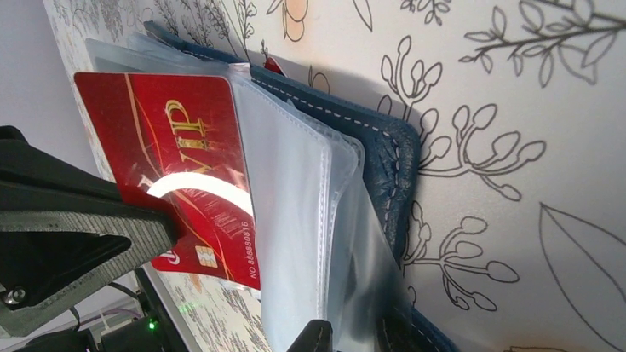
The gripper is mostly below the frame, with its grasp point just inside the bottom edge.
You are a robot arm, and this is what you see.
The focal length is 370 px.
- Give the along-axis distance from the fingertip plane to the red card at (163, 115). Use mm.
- Roughly 43 mm.
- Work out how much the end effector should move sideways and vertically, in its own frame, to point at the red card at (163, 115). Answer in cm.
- 6.3 cm left, 4.9 cm up.
